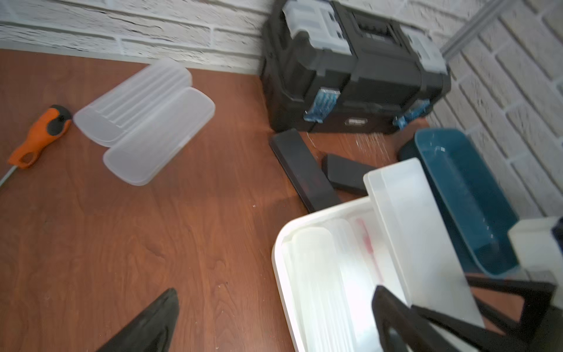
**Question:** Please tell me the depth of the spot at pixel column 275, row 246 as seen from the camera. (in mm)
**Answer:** 308 mm from the camera.

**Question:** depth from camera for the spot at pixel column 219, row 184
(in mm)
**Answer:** Somewhere near 374 mm.

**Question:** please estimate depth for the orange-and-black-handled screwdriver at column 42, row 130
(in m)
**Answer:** Close to 0.295 m.

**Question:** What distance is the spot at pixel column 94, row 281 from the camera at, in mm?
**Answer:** Maybe 270 mm.

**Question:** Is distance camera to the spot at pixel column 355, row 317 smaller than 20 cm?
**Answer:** no

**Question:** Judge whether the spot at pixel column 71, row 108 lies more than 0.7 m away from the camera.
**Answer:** no

